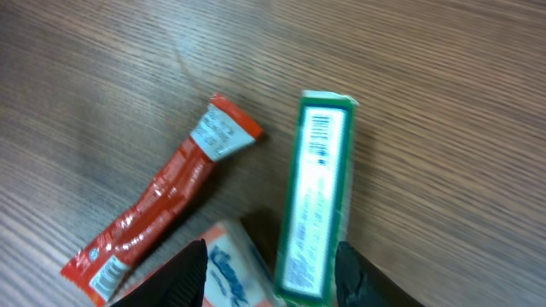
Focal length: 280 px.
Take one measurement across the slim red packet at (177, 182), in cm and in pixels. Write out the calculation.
Actual size ~ 14.3 cm
Edge pixels: (83, 290), (240, 111)
Size in pixels = sqrt((240 - 83)**2 + (290 - 111)**2) = 238 px
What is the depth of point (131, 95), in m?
0.184
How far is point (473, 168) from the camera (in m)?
0.143
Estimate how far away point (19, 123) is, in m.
0.198
